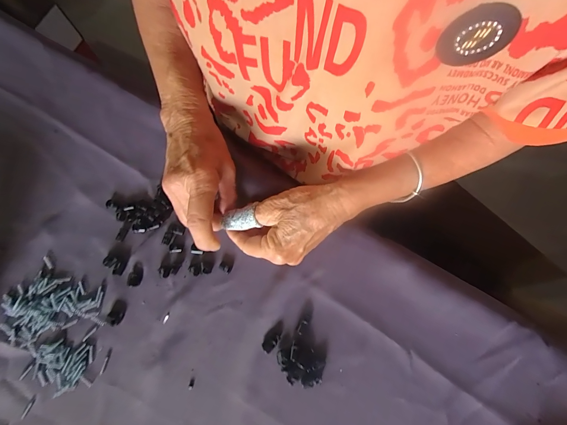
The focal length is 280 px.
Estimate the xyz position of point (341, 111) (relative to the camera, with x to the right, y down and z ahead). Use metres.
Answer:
(0.043, -0.075, 0.206)

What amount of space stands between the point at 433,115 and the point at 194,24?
0.183 meters

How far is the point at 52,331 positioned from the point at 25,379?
48mm

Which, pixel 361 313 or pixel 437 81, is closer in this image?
pixel 437 81

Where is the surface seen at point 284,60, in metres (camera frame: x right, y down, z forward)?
(0.001, -0.111, 0.202)

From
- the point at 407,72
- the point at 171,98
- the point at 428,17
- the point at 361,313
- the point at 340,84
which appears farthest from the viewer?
the point at 361,313

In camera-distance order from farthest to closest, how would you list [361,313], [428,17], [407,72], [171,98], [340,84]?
1. [361,313]
2. [171,98]
3. [340,84]
4. [407,72]
5. [428,17]

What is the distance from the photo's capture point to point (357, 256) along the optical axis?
1.033 ft

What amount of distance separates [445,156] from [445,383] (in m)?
0.234

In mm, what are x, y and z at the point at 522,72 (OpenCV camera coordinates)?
(135, -79, 156)

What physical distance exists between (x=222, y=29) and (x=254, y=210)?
145 millimetres

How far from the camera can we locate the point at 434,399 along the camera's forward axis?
0.285m

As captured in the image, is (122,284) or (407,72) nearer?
(407,72)

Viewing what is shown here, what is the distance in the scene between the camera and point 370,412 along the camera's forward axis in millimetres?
282

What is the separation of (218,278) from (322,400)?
0.165 metres

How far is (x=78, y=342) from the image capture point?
0.290m

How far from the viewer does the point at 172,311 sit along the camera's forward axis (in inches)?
11.73

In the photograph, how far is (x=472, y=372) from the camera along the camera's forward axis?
288 mm

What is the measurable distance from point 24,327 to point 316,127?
0.360m

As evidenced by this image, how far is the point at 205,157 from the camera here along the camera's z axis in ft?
0.801

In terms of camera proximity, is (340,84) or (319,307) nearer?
(340,84)

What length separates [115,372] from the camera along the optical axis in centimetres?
28.4

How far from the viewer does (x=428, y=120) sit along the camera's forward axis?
192 mm
